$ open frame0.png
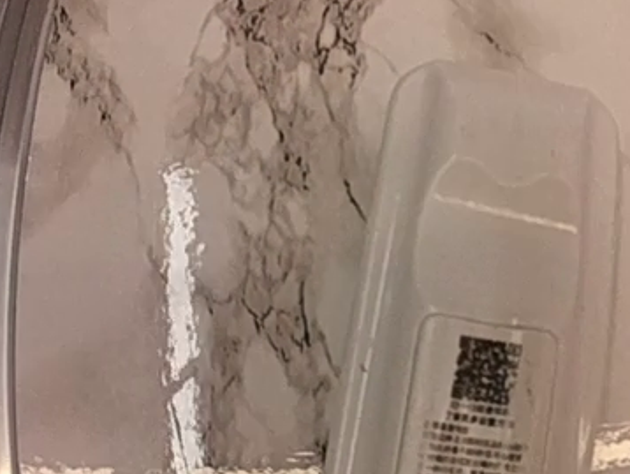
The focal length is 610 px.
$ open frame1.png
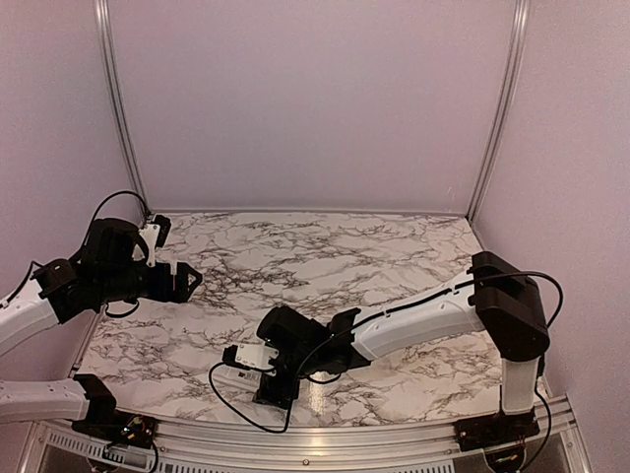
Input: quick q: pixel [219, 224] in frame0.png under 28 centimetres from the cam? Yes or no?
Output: Yes.
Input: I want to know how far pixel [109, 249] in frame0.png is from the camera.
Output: 13.3 centimetres.
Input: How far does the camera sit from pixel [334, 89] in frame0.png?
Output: 13.9 centimetres.
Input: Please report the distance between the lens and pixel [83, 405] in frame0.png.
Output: 12.3 centimetres.
